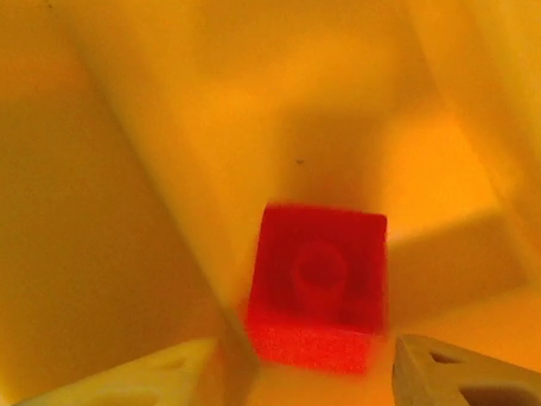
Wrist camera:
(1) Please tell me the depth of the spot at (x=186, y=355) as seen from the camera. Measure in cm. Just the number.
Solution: 8
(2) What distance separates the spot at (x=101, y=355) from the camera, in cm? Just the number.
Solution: 12
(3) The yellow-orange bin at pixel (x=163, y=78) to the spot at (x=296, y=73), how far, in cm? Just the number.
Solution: 4
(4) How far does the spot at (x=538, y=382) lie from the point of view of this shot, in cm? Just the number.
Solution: 7
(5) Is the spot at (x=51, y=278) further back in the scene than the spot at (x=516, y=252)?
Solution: nope
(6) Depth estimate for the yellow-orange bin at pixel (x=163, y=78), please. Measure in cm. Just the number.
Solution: 15
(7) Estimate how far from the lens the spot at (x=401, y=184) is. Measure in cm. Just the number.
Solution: 14
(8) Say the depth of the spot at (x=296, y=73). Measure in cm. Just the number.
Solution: 14
